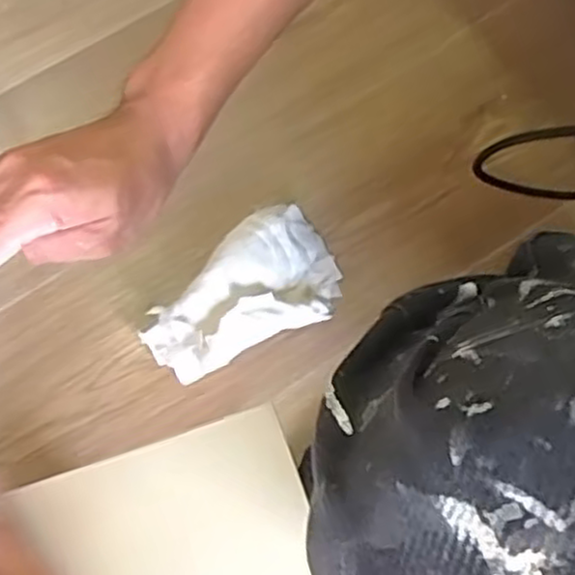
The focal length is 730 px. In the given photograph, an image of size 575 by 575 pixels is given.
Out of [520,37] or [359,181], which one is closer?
[359,181]

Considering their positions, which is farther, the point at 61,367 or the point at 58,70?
the point at 58,70

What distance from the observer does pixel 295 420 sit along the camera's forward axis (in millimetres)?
619

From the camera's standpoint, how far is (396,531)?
16.8cm

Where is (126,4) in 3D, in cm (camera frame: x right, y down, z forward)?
(-16.5, -28.9, 74.7)

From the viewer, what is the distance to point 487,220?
680 mm

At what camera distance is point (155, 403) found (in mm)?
617

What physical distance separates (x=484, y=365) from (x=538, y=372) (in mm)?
16

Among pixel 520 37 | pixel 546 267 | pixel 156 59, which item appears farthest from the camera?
pixel 520 37

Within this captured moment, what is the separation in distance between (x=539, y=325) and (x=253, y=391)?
444 millimetres

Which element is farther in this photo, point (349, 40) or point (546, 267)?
point (349, 40)

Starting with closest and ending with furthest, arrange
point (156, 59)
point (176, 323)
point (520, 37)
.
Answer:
1. point (156, 59)
2. point (176, 323)
3. point (520, 37)

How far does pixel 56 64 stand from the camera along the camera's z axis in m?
0.726

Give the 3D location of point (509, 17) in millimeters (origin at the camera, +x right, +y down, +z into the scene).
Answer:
(221, -270, 757)

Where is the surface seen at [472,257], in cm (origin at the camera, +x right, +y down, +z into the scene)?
(16.3, -2.6, 66.6)

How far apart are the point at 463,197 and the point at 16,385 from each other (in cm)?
43.2

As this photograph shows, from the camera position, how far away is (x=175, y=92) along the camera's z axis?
1.271 ft

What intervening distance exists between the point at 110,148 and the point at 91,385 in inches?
11.77

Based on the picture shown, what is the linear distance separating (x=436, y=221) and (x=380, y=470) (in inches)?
20.64

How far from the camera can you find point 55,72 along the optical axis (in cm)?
73.1

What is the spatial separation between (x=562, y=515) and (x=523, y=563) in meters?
0.013

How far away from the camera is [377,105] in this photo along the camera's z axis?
0.725 meters

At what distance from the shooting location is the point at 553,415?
0.161 meters
